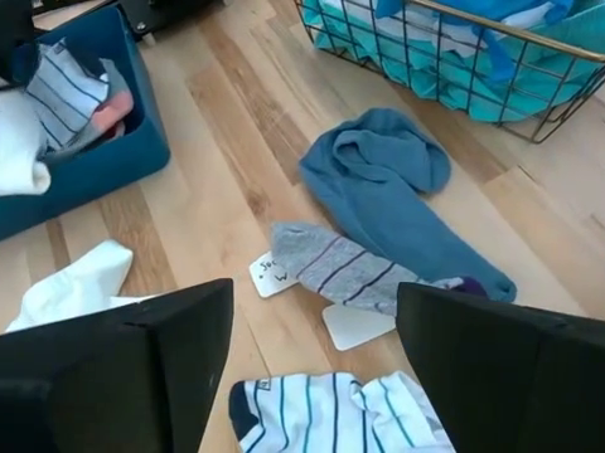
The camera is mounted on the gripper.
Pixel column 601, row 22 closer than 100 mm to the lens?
nope

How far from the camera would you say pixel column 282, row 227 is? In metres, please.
0.30 m

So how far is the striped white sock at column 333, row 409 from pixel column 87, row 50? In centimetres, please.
44 cm

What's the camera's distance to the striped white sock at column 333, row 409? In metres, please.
0.29 m

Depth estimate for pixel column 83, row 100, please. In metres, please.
0.39 m

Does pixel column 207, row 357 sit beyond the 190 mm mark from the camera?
nope

